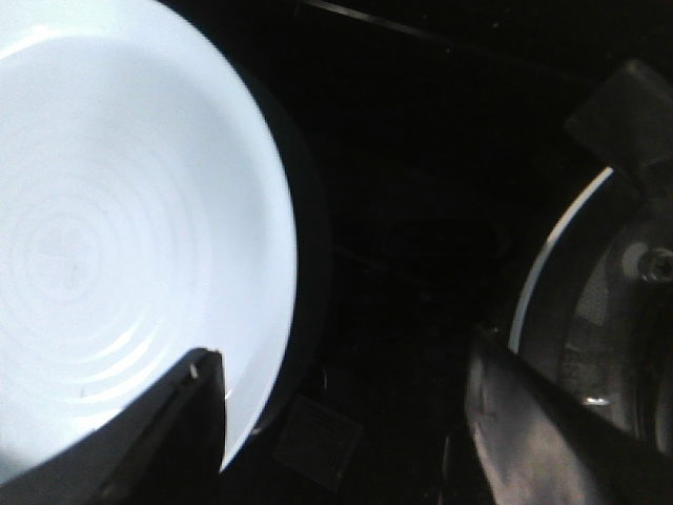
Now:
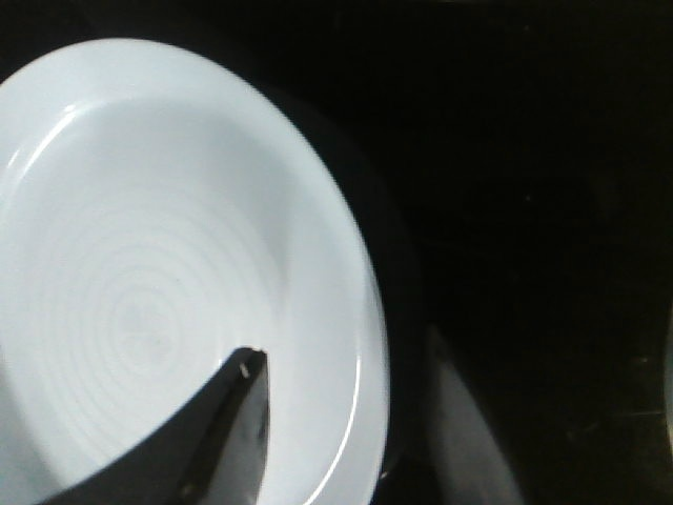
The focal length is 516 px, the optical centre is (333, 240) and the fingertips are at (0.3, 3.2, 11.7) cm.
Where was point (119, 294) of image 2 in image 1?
[39, 217]
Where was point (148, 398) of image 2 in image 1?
[52, 320]
